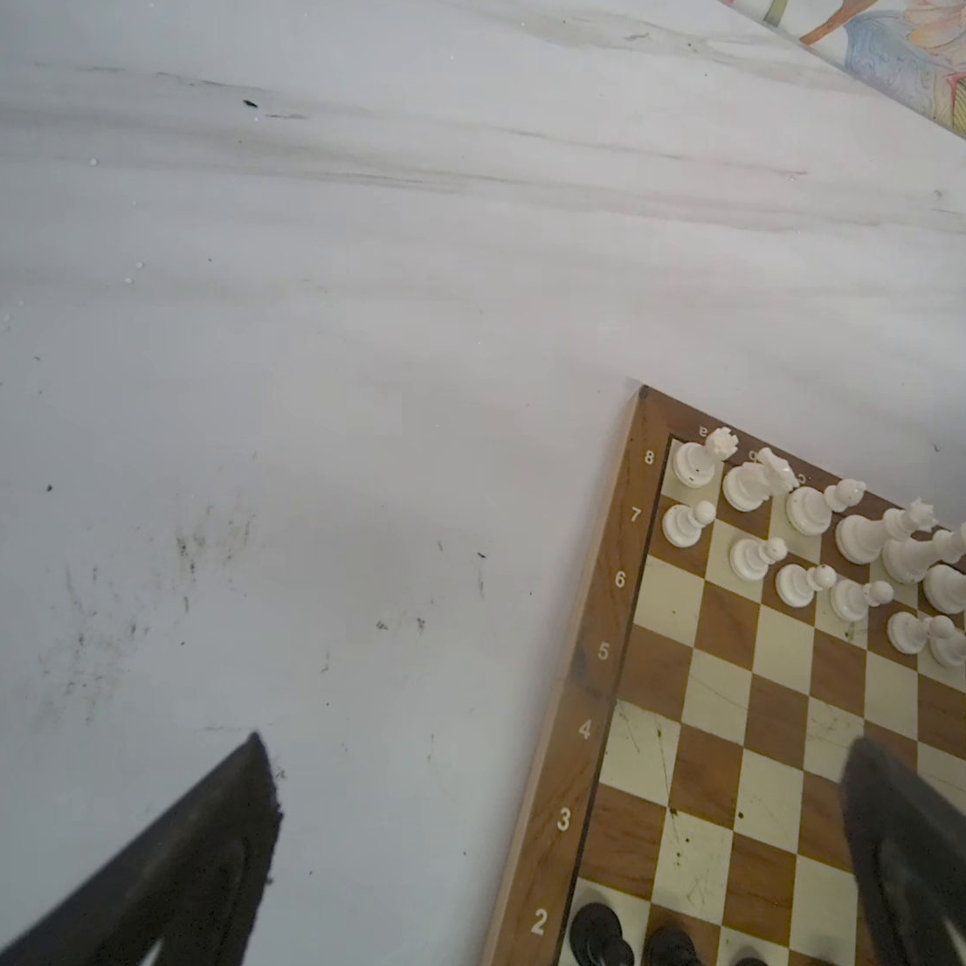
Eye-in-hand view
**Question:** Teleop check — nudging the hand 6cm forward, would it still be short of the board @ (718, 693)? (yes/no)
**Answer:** Yes

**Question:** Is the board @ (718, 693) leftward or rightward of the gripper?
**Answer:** Right

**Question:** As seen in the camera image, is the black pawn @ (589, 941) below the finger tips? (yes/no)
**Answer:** Yes

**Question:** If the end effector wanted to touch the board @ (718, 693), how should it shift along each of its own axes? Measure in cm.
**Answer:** Right 6.0cm, down 8.8cm, forward 9.3cm

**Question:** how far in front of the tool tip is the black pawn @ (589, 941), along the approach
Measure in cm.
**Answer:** 3.0cm

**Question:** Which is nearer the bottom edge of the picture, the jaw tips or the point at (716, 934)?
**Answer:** The point at (716, 934)

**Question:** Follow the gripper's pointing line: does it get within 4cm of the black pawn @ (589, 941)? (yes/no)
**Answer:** No

